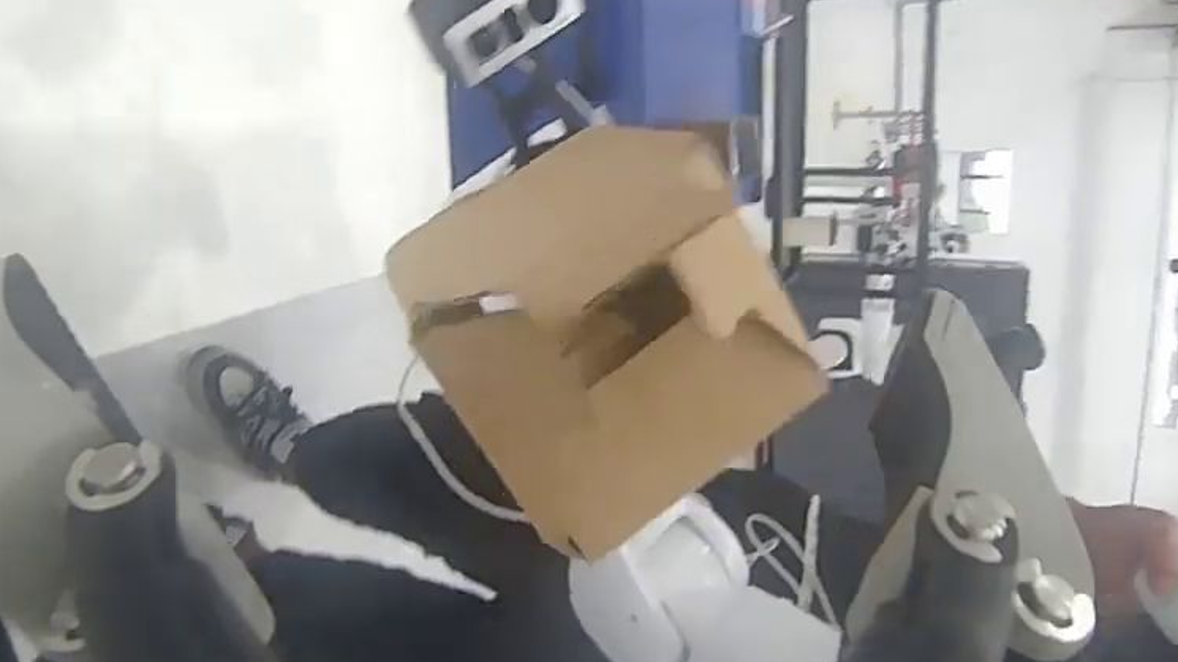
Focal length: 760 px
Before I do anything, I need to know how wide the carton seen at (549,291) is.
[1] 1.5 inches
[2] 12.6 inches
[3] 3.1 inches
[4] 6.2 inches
3
